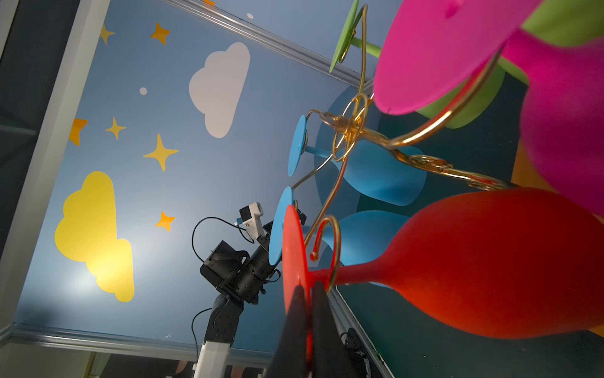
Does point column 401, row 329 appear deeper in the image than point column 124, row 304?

No

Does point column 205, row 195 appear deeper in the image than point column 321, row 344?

Yes

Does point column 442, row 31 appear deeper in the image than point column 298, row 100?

No

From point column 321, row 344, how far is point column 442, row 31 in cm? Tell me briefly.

Straight line: 9.8 centimetres.

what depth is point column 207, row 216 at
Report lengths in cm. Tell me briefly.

Looks like 72.7 centimetres.

